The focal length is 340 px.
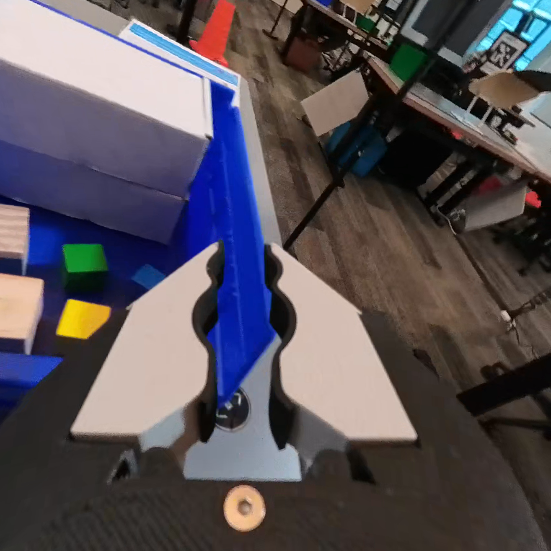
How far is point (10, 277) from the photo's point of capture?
0.565 feet

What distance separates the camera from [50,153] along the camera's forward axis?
21.7 centimetres

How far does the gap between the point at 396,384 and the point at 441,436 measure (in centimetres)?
1.3

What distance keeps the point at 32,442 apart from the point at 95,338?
2.7cm

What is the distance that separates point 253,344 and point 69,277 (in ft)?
0.44

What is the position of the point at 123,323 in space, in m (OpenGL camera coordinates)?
(-0.041, -0.013, -0.086)

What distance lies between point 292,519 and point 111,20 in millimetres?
756

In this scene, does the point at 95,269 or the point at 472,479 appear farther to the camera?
the point at 95,269

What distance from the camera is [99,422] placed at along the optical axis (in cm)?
6.3

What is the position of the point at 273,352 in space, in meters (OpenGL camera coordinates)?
(-0.004, -0.065, -0.283)

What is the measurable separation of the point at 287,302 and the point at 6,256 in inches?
7.14

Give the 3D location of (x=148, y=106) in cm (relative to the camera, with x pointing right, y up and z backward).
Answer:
(-8.6, 11.3, -22.0)

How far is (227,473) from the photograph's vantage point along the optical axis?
20.7cm

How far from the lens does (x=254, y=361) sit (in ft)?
0.55

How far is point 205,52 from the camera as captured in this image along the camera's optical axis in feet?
9.05

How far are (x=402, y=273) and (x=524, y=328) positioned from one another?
1006 mm

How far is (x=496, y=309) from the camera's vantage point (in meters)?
2.36

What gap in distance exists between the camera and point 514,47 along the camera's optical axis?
2814 mm

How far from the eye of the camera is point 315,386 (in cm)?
7.4
